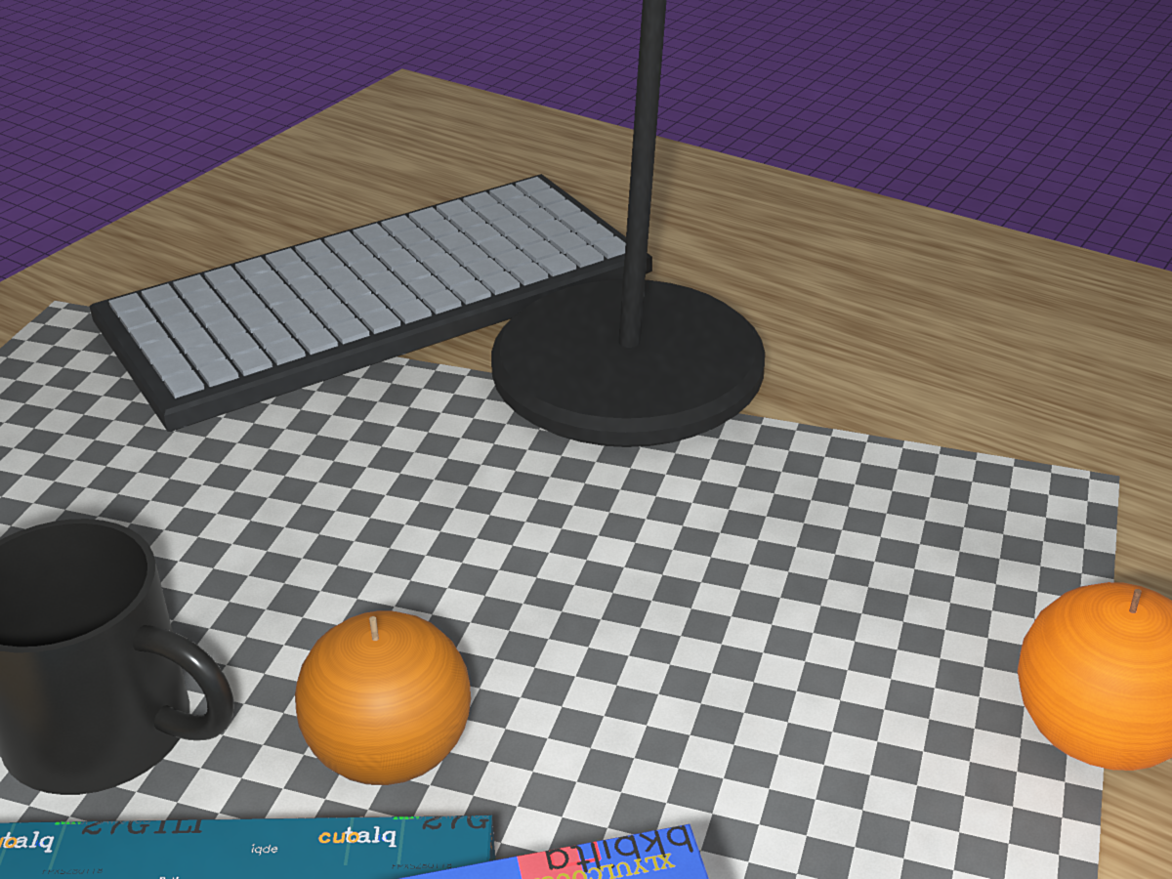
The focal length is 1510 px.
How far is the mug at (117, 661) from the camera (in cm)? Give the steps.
True span ≈ 10.2 cm
Edge pixels: (117, 523), (117, 785)
Span in pixels = 785 - 523 = 262 px
Distance = focal length * true span / span in pixels = 1510 * 10.2 / 262 = 58.8 cm
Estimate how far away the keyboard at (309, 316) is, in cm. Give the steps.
True span ≈ 29.9 cm
Edge pixels: (126, 369), (614, 228)
Span in pixels = sqrt((614 - 126)^2 + (369 - 228)^2) = 508 px
Distance = focal length * true span / span in pixels = 1510 * 29.9 / 508 = 88.9 cm
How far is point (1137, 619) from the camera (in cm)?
56.2
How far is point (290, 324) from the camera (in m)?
0.836
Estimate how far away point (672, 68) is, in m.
3.034
